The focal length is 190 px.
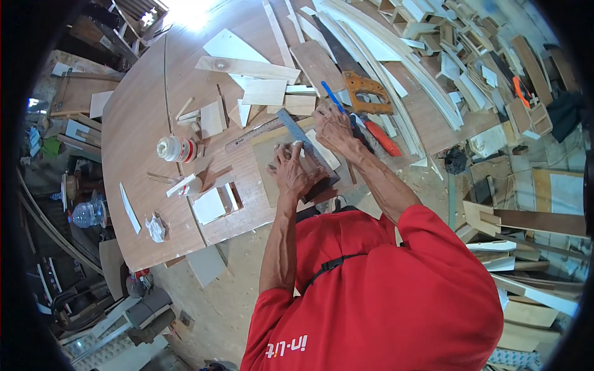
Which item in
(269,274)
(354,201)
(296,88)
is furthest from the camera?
(354,201)

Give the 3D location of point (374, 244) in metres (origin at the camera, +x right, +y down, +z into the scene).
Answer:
(0.151, 0.118, 0.400)

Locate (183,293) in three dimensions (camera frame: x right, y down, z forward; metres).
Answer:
(-1.302, 1.069, 1.483)

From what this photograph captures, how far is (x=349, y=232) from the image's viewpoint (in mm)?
458

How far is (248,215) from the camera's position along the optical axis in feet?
1.82

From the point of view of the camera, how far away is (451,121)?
443mm

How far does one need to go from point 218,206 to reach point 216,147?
0.20 m

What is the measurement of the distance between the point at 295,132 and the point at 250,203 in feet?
0.81

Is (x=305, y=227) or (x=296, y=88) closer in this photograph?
(x=296, y=88)

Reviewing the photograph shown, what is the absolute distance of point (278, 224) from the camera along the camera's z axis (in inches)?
15.68

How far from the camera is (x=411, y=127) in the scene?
46.2 cm

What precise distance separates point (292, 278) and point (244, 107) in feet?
1.61

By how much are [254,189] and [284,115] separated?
0.23 m

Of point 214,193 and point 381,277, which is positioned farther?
point 214,193

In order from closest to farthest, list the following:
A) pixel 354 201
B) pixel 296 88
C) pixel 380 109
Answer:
pixel 380 109 → pixel 296 88 → pixel 354 201

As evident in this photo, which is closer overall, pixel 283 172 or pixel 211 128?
pixel 283 172

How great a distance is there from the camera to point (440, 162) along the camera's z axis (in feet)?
3.88

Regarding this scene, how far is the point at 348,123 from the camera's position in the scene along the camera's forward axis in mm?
416

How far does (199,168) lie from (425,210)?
645mm

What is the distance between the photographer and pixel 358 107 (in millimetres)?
448

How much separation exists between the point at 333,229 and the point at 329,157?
189 millimetres

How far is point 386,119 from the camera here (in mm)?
470

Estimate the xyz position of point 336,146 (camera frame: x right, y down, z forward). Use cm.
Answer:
(6.3, -10.0, 40.6)
